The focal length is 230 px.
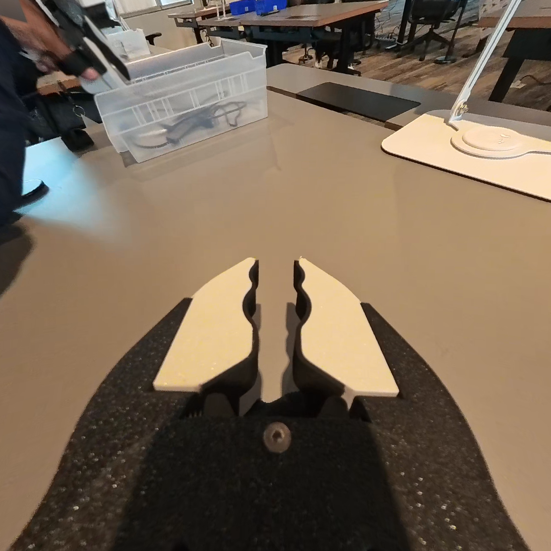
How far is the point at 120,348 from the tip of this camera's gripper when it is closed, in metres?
0.154

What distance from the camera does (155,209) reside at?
1.031 feet

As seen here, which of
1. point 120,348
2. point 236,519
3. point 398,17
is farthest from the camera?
point 398,17

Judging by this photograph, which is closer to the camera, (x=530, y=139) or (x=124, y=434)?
(x=124, y=434)

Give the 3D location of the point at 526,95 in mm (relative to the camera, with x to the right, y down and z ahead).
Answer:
(2267, -1627, 2086)

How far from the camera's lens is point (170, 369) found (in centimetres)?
6.7

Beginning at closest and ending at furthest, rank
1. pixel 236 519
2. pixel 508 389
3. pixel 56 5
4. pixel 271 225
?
pixel 236 519, pixel 508 389, pixel 271 225, pixel 56 5

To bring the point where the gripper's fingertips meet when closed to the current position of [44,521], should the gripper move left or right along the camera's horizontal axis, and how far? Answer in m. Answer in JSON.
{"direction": "left", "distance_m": 0.042}

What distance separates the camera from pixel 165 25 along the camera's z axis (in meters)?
4.961

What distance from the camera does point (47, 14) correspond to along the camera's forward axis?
0.320 metres

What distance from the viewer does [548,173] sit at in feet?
0.825

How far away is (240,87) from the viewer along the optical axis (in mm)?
403

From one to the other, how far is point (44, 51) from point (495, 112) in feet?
2.270

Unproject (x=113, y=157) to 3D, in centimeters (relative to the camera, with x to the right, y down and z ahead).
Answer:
(-30.9, -22.6, 44.2)

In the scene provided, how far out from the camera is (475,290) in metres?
0.184

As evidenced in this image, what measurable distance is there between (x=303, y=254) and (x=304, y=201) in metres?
0.086

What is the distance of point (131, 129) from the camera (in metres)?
0.370

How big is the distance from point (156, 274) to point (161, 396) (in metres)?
0.204

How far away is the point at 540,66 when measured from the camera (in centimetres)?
243.4

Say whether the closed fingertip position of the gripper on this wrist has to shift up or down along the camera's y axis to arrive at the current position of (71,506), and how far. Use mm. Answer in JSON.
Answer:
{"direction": "down", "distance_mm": 51}

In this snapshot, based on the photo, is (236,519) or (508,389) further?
(508,389)

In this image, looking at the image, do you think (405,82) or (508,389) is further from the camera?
(405,82)

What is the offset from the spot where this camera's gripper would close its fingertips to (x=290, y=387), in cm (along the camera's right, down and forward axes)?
(0.9, 8.5, 1.4)

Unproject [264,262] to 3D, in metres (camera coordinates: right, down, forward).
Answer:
(-0.011, -0.013, 0.231)

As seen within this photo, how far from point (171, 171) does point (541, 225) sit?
46.2 cm

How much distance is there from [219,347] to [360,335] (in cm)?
4.8

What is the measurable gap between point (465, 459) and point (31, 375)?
0.279 metres
